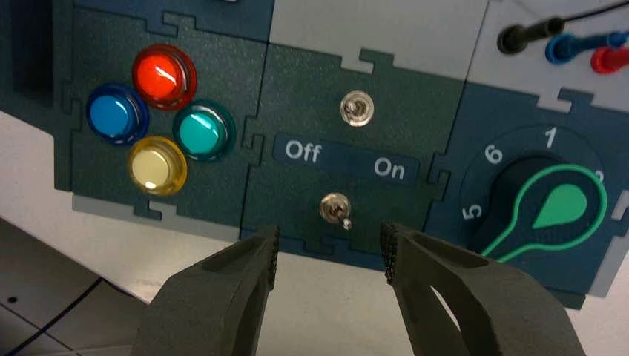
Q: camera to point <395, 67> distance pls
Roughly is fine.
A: about 15 cm
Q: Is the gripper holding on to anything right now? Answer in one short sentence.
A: No, its jaws are open with nothing between them.
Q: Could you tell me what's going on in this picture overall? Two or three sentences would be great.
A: A dark gripper with open jaws is in front of a board made of dark, jigsaw-like panels on a light surface. The board has a cluster of colourful round buttons, metal toggle switches beside an Off/On label, and a numbered dial with a green-outlined knob. Some black, blue and red plugs sit at the top right.
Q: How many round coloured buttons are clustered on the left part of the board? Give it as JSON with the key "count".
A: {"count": 4}
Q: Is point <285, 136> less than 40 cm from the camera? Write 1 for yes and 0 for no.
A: 1
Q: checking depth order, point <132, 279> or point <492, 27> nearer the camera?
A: point <492, 27>
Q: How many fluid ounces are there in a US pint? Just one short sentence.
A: There are 16 US fluid ounces in a US pint.
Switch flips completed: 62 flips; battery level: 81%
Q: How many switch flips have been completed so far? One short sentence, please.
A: 62 switch flips have been completed.
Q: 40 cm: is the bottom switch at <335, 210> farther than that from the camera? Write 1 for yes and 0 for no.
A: 0
